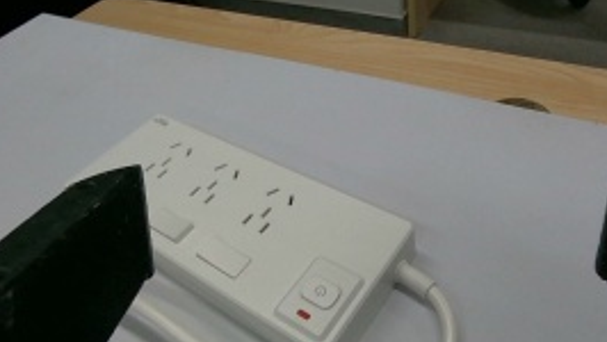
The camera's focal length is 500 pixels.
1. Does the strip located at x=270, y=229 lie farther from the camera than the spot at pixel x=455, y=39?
no
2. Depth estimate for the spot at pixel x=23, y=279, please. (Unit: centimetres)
6.3 cm
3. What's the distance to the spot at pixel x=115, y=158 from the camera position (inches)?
13.5 in
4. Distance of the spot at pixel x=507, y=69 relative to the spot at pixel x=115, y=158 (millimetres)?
323 mm
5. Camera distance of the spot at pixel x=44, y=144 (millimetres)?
411 mm
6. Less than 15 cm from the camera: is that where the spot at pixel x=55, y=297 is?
yes
